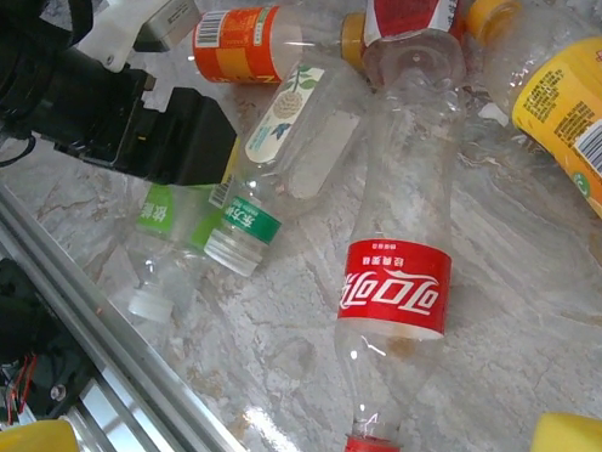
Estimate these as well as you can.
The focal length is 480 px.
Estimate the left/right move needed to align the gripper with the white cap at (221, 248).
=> 5.6 centimetres left
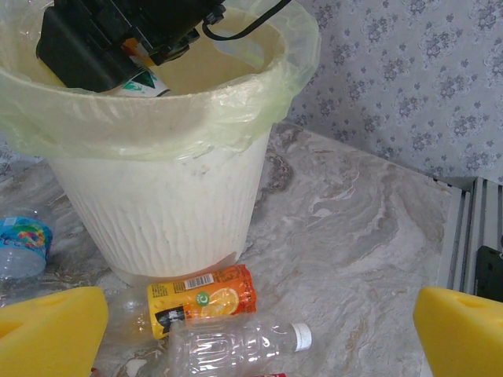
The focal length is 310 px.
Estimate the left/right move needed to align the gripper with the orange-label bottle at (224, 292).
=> 4.0 centimetres left
